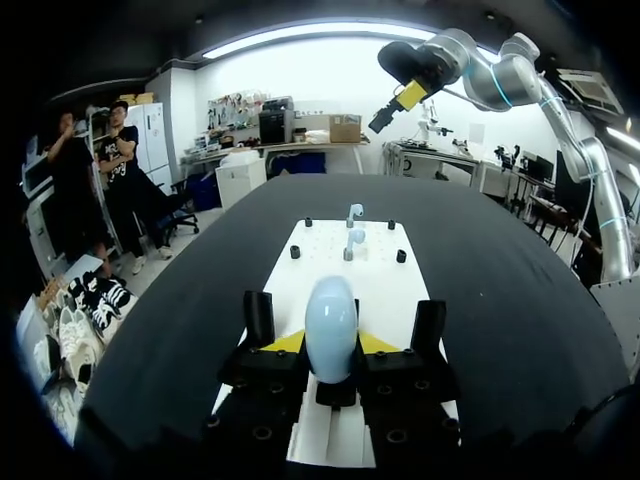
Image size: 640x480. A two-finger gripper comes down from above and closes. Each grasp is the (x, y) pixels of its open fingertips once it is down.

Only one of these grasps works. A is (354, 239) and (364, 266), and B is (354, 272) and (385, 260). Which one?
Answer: A

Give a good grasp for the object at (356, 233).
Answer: [[339, 257], [369, 247]]

